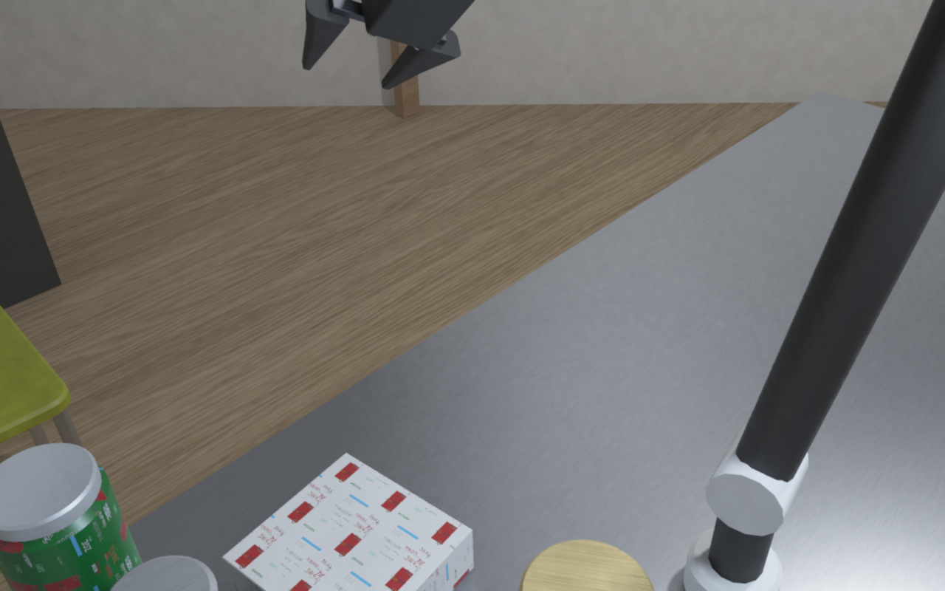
Between point (1, 589) and point (761, 564), the nearer to the camera turns out to be point (761, 564).
Seen from the camera, point (704, 577) lies at a depth of 0.62 m.
The segment joining point (1, 589) and point (393, 488) has a length of 1.38 m.
The distance between the lens and point (211, 585) is 0.54 m.
From the look of it, point (128, 175) is 3.10 m from the camera.
